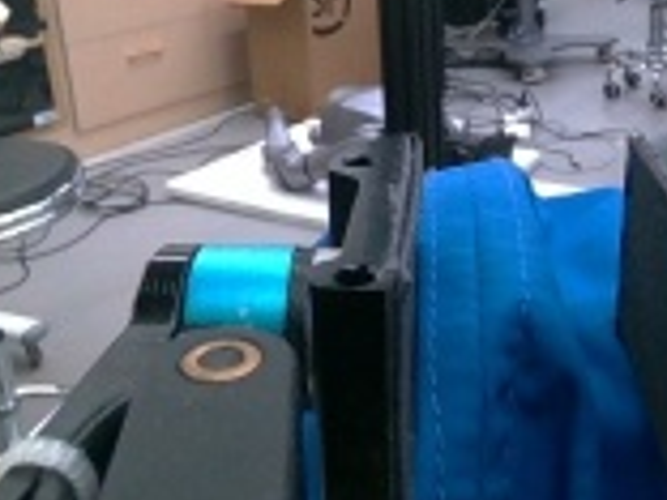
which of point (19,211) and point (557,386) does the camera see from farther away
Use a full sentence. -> For point (19,211) versus point (557,386), the deeper object is point (19,211).
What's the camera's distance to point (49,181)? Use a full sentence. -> The estimated depth of point (49,181) from the camera is 1.22 m.
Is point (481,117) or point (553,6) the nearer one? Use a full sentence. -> Of the two, point (481,117) and point (553,6), the one nearest the camera is point (481,117).
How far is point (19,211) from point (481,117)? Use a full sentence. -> Taking depth into account, point (19,211) and point (481,117) are 2.22 m apart.
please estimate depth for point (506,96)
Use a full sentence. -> In this image, the depth of point (506,96) is roughly 3.39 m.
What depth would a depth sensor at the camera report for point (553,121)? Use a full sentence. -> The range from the camera to point (553,121) is 3.14 m.
